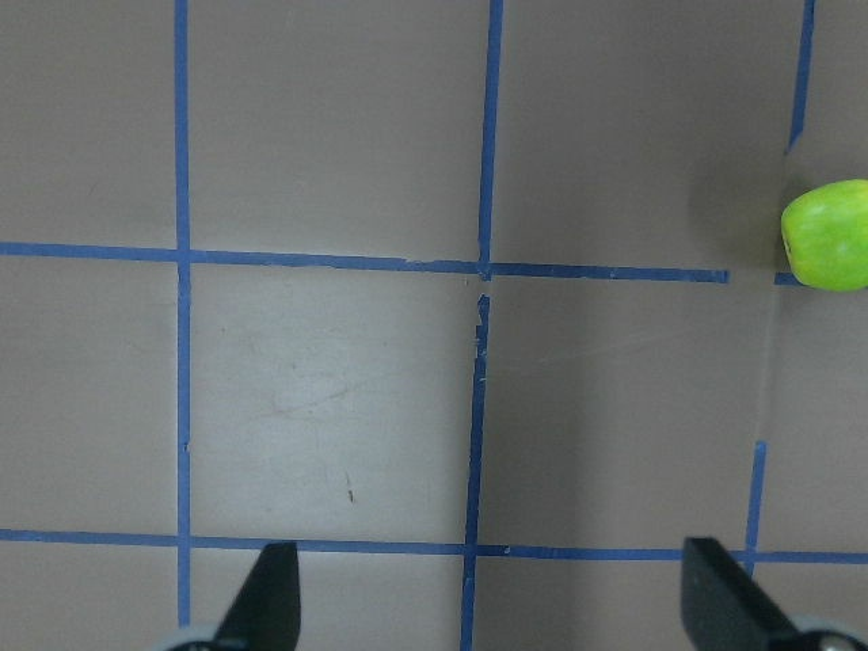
Prompt: How far must I push the gripper forward so the fingertips line up with the green apple, in cm? Answer in JSON.
Response: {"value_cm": 31.0}

Prompt: Is the green apple to the gripper's left or to its right? Answer in JSON.
Response: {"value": "right"}

Prompt: how about the green apple, up or down from the gripper's centerline in the gripper cam? Answer in JSON.
Response: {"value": "up"}

